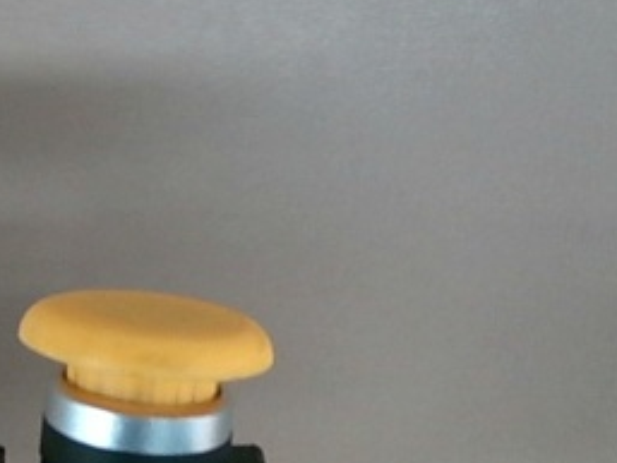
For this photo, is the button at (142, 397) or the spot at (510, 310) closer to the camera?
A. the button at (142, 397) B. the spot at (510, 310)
A
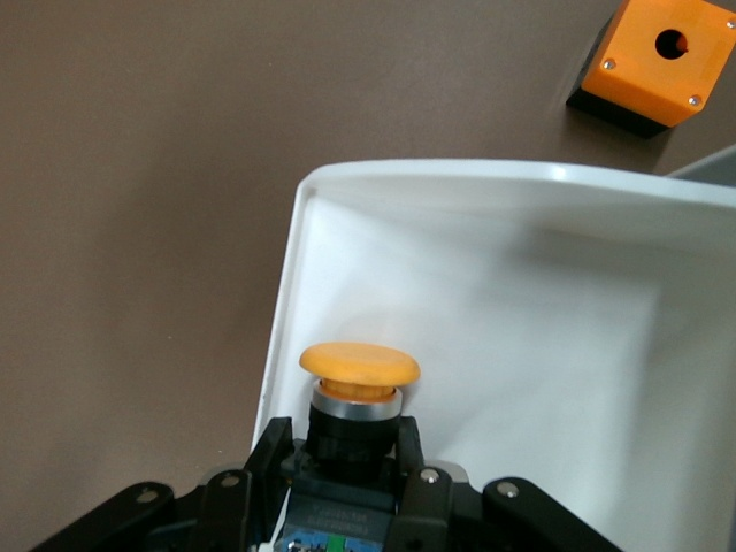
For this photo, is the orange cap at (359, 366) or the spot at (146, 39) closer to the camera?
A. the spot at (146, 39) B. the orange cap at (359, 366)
B
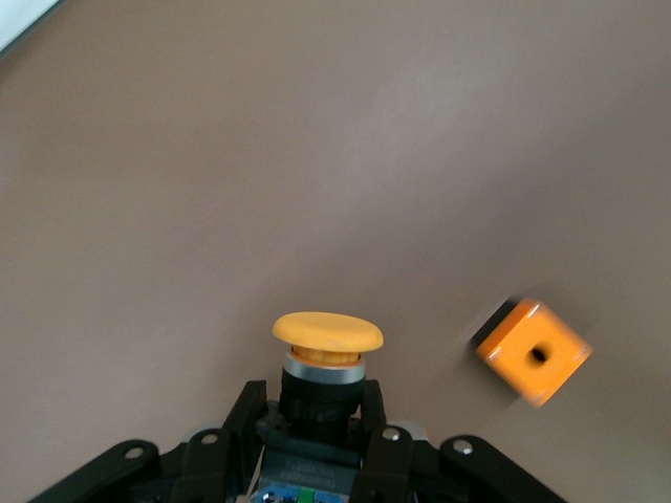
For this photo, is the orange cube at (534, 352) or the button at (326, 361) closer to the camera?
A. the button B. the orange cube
A
